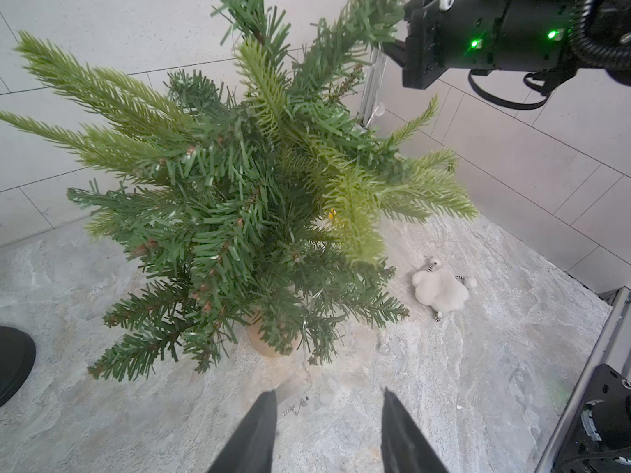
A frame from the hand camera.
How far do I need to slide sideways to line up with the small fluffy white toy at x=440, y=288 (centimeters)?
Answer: Right: 19.0 centimeters.
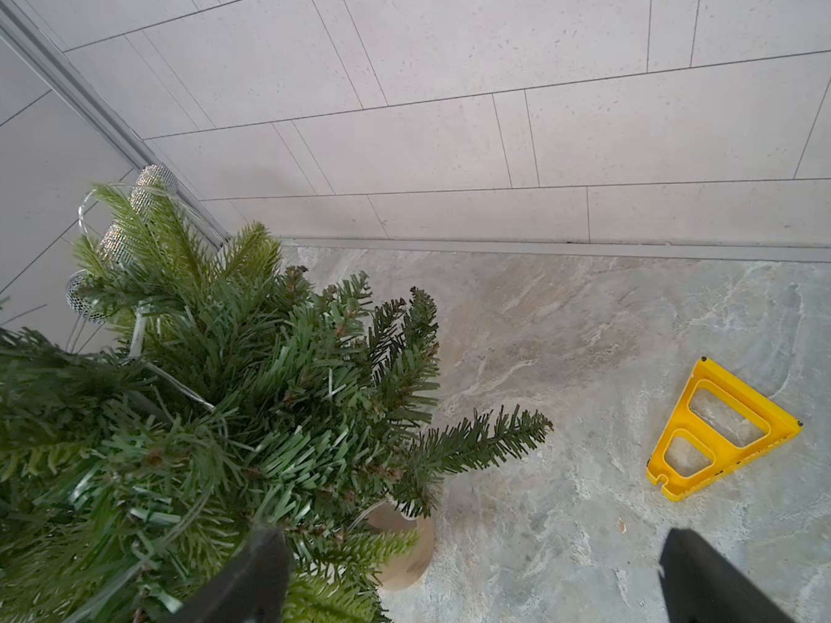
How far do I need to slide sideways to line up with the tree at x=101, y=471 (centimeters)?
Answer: Left: 12.9 centimeters.
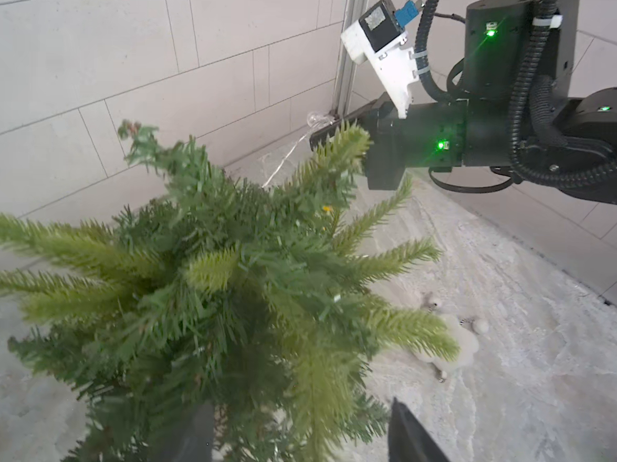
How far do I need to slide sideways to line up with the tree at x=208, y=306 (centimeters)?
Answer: Left: 5.3 centimeters.
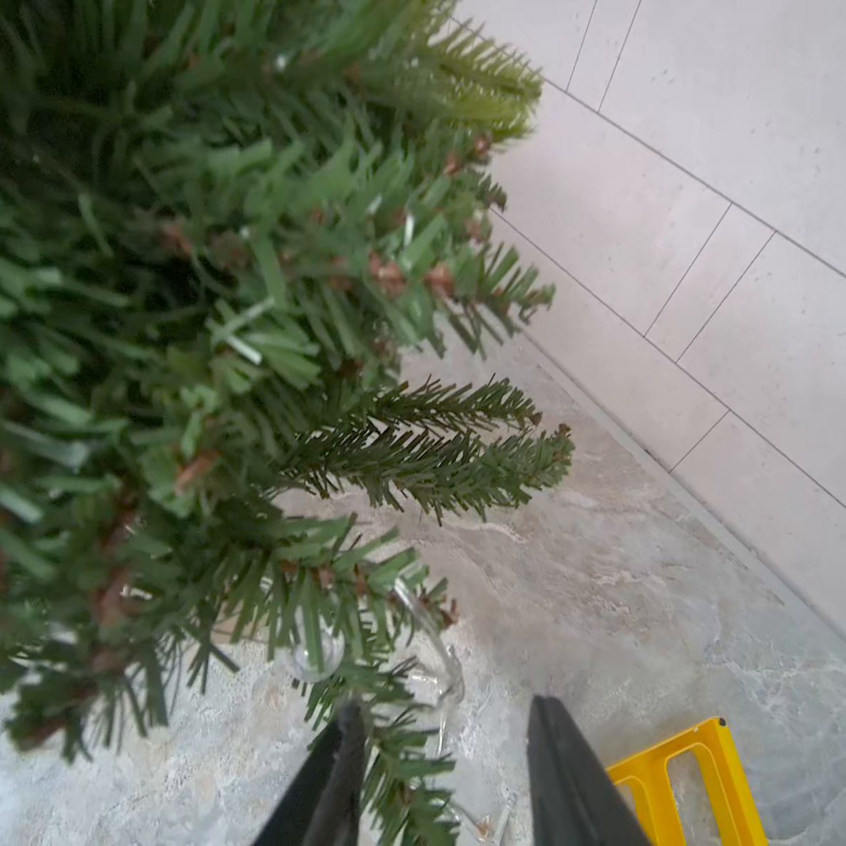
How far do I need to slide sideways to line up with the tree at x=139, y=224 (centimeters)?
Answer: Left: 4.3 centimeters.
